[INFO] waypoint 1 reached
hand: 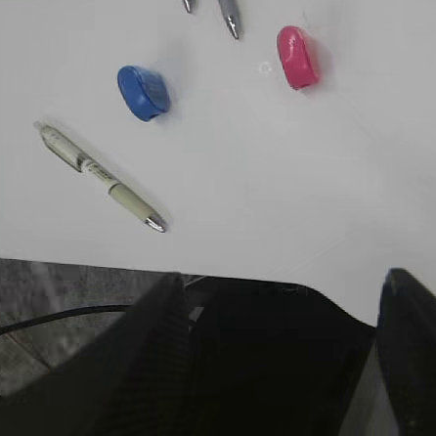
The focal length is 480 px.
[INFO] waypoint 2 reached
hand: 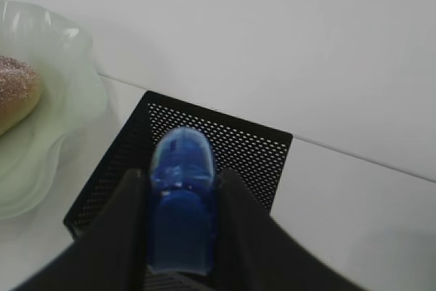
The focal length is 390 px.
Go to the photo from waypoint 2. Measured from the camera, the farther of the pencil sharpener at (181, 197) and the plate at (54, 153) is the plate.
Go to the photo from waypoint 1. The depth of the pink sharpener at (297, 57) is thirty-one centimetres.
